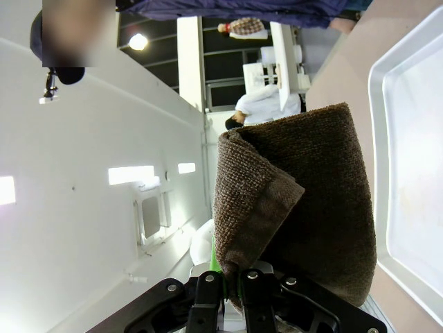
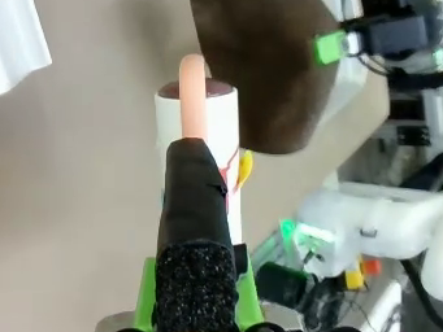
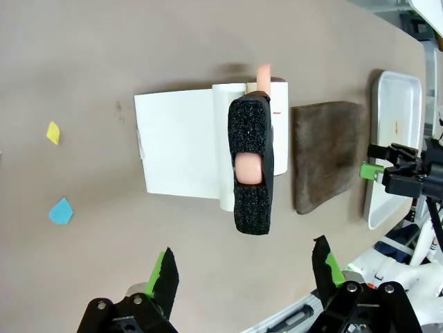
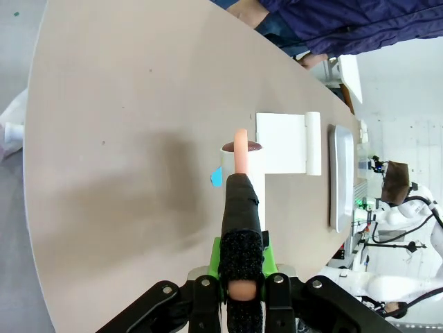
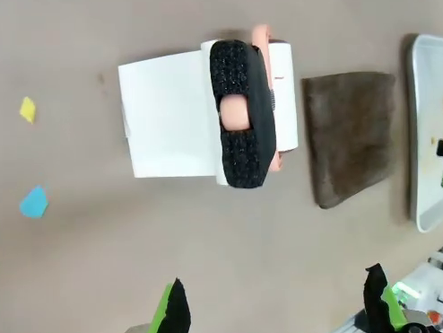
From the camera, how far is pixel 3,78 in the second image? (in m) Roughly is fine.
0.3 m.

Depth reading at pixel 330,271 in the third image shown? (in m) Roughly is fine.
0.1 m.

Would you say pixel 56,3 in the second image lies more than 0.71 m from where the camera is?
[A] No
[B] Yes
A

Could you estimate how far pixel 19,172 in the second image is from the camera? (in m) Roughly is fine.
0.4 m.

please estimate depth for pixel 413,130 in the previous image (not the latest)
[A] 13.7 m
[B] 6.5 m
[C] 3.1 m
C

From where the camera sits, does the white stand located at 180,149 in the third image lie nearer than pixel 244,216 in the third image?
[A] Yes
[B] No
B

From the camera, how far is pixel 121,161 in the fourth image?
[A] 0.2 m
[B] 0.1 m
A

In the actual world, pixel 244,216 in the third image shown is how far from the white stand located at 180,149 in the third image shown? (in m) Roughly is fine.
0.1 m.

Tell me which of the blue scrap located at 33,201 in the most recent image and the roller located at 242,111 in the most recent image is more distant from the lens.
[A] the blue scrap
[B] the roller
A

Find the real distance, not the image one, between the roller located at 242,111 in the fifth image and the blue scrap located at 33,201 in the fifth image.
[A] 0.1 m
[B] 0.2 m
B

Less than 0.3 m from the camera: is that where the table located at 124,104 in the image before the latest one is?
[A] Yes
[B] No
A

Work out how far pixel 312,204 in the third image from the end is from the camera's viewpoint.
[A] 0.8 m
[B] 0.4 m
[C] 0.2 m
B

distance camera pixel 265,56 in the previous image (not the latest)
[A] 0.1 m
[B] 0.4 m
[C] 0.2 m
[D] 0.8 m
B

